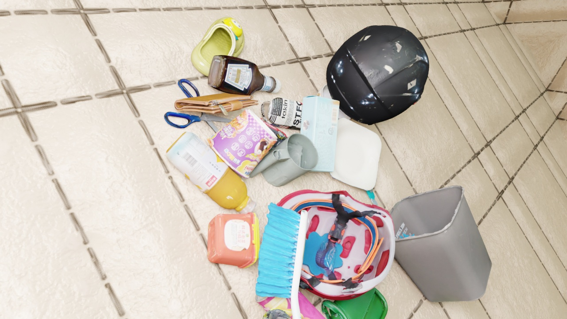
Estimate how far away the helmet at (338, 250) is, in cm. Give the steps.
Endpoints: (277, 203), (386, 275)
Physical size ≈ 25.7 cm
Apparent size = √((386 − 277)² + (275 − 203)²) = 131 px
Focal length ≈ 410 px
Distance from the camera = focal length × physical size ÷ apparent size = 410 × 25.7 ÷ 131 = 80.4 cm
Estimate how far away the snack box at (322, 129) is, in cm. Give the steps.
Endpoints: (322, 97), (315, 171)
Physical size ≈ 17.4 cm
Apparent size = √((322 − 315)² + (171 − 97)²) = 74 px
Distance from the camera = focal length × physical size ÷ apparent size = 410 × 17.4 ÷ 74 = 96.4 cm
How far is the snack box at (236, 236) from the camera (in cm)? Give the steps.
Endpoints: (240, 213), (240, 268)
Physical size ≈ 9.6 cm
Apparent size = 268 − 213 = 55 px
Distance from the camera = focal length × physical size ÷ apparent size = 410 × 9.6 ÷ 55 = 71.6 cm
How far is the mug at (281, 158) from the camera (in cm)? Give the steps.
Endpoints: (250, 177), (304, 135)
Physical size ≈ 14.3 cm
Apparent size = √((304 − 250)² + (177 − 135)²) = 68 px
Distance from the camera = focal length × physical size ÷ apparent size = 410 × 14.3 ÷ 68 = 86.2 cm
